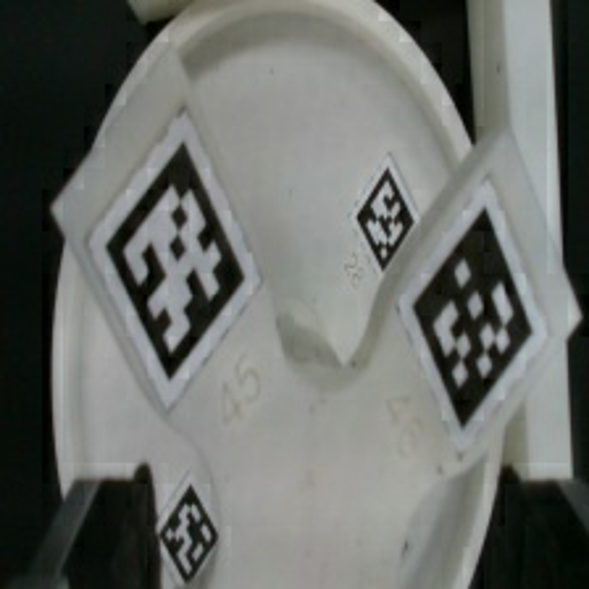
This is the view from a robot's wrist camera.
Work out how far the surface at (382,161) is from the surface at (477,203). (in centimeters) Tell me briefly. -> Close to 11 centimetres.
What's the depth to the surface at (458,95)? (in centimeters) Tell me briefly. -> Looks like 20 centimetres.
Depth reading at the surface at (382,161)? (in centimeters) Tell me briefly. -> Its depth is about 20 centimetres.
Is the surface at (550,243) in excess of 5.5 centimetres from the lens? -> Yes.
